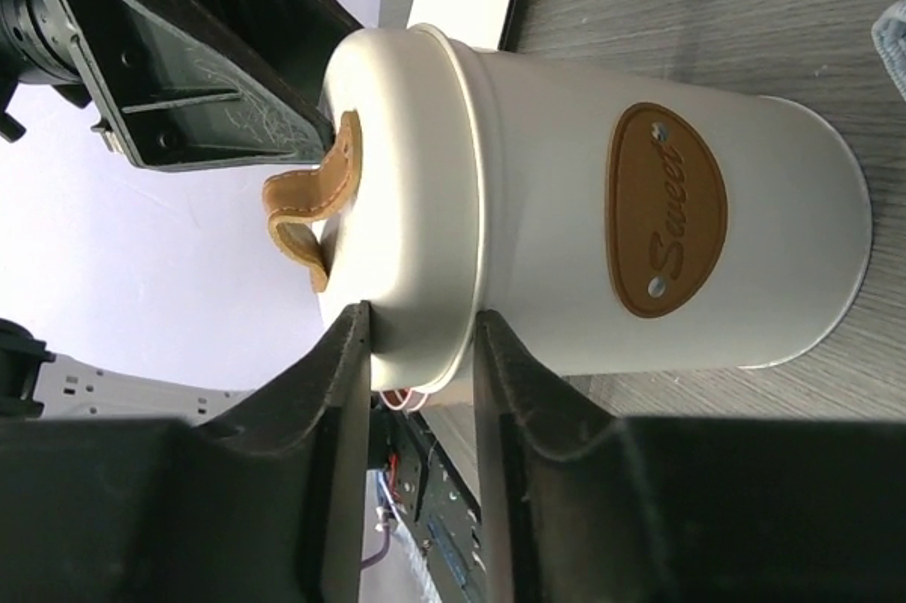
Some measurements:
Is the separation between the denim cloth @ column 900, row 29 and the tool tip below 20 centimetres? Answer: yes
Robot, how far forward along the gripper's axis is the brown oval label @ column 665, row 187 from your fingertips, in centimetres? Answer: 2.8 centimetres more.
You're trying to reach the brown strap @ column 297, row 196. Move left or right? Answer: Confirmed: left.
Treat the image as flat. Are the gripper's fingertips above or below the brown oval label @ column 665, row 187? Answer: In the image, the gripper's fingertips are below the brown oval label @ column 665, row 187.
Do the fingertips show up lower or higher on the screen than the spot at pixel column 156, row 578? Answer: The fingertips are higher in the photo.
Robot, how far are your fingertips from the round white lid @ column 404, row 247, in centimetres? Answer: Around 2.8 centimetres to the round white lid @ column 404, row 247.
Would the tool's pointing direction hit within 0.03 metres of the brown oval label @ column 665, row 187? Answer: no
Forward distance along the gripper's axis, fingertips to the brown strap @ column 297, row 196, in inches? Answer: Close to 1.1 inches.
